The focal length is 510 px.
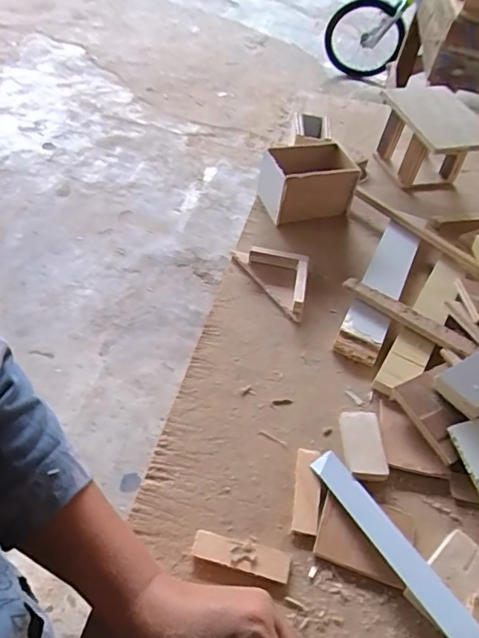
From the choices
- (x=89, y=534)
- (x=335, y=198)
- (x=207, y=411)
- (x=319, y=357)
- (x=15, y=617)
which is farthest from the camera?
(x=335, y=198)

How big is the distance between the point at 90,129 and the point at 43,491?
7.199 ft

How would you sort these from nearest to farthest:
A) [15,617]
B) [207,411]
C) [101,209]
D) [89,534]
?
[15,617]
[89,534]
[207,411]
[101,209]

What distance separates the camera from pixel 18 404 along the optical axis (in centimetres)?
33.8

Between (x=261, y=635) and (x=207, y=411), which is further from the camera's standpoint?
(x=207, y=411)

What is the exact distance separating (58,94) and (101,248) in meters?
1.084

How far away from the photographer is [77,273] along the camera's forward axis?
1.613 meters

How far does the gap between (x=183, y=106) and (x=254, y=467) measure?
7.929ft

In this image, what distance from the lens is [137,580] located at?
32.0 centimetres

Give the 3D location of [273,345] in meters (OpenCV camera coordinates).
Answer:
(0.036, 0.029, 0.538)

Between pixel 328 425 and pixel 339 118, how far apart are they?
646 mm

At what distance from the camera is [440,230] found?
0.697m

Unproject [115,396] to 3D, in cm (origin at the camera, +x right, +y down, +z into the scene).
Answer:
(-33.8, 21.1, 138.0)

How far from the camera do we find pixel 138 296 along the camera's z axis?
1611 mm

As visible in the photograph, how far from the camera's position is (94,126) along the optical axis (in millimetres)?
2240

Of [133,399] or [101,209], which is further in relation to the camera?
[101,209]

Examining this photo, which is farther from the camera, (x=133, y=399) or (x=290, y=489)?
(x=133, y=399)

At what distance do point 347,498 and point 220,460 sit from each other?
11.1cm

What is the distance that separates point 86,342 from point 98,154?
3.310 ft

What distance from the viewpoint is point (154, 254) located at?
5.785 ft

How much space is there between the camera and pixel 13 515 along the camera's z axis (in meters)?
0.321

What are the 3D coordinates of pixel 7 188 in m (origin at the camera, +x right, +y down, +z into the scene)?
(-0.865, -0.485, 1.884)

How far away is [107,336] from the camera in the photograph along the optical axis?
1493mm
